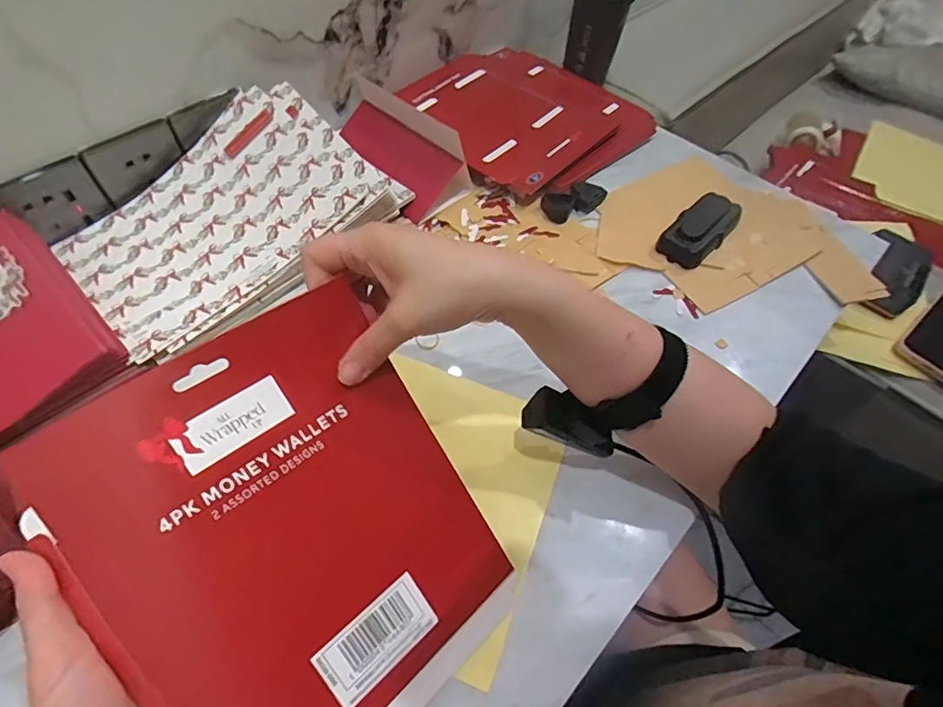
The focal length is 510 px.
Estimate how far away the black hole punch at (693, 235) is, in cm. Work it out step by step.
Endpoints: (728, 198), (669, 262)
Actual size ≈ 9.7 cm
Size in the image = √((728 − 669)² + (262 − 198)²) = 87 px
Distance = focal length × actual size / size in the image = 510 × 9.7 / 87 = 56.9 cm
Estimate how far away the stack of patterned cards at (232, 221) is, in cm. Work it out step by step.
Endpoints: (99, 313), (340, 136)
Actual size ≈ 29.7 cm
Size in the image = √((340 − 99)² + (313 − 136)²) = 299 px
Distance = focal length × actual size / size in the image = 510 × 29.7 / 299 = 50.7 cm
